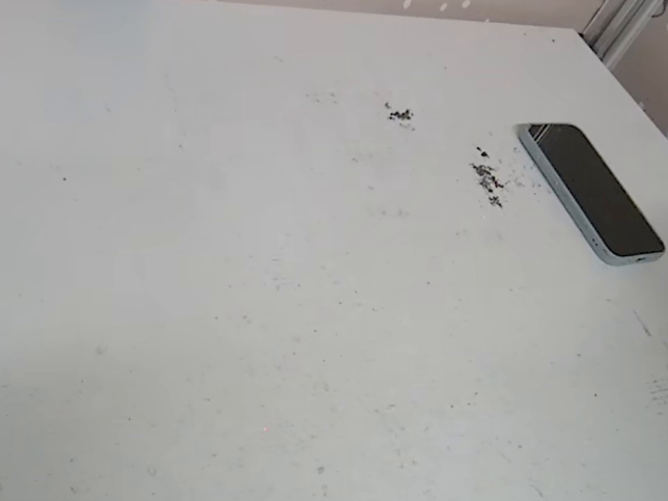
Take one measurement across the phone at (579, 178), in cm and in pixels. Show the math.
True span ≈ 14.6 cm
Edge pixels: (539, 123), (639, 260)
Span in pixels = √((639 − 539)² + (260 − 123)²) = 170 px
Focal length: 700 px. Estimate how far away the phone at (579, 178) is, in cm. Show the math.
Distance from the camera = focal length × true span ÷ span in pixels = 700 × 14.6 ÷ 170 = 60.1 cm
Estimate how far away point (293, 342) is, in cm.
42.7
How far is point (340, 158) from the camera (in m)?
0.55
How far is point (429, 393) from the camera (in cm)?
43.8
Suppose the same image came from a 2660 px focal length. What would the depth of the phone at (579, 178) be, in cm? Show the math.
Distance from the camera = focal length × true span ÷ span in pixels = 2660 × 14.6 ÷ 170 = 228.4 cm
